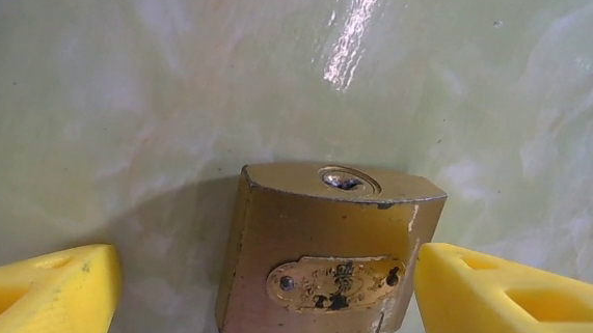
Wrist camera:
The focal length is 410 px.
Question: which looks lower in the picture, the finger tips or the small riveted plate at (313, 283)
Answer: The small riveted plate at (313, 283) is lower in the picture.

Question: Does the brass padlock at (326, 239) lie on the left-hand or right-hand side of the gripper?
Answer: Right, no doubt.

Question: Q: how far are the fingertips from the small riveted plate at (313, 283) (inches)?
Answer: Distance is 0.6 in.

